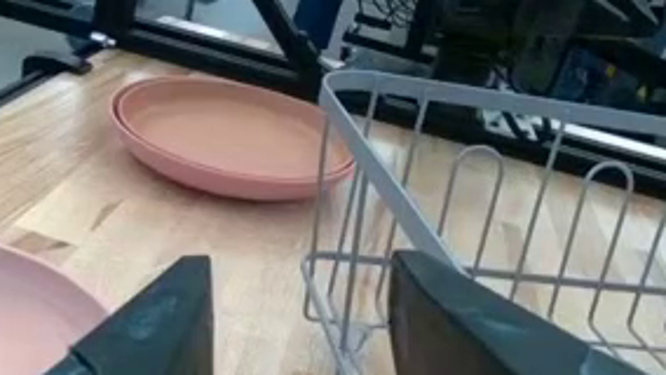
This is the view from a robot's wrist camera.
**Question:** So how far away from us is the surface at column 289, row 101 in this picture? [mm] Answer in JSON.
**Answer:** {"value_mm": 693}

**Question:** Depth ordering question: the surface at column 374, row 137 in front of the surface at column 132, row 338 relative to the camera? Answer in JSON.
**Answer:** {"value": false}

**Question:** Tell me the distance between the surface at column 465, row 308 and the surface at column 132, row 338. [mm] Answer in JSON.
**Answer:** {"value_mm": 38}

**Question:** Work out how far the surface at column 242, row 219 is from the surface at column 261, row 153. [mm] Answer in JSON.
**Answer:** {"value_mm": 120}

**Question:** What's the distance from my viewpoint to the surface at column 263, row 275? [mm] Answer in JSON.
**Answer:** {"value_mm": 443}

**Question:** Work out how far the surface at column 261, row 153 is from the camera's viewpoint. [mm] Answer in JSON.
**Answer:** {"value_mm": 604}

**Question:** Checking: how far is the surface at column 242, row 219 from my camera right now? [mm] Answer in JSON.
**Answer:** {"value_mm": 494}

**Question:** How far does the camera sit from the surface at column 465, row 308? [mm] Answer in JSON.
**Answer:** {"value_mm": 89}

